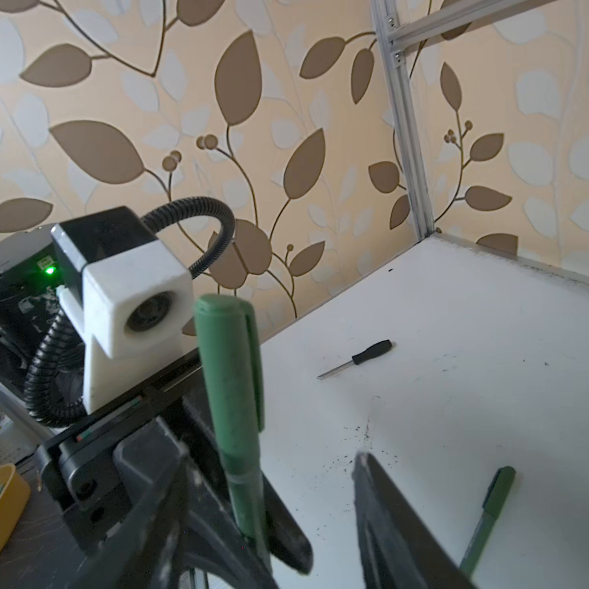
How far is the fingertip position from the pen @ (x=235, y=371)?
3.4 cm

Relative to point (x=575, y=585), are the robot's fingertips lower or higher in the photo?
higher

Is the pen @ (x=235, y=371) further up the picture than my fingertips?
yes

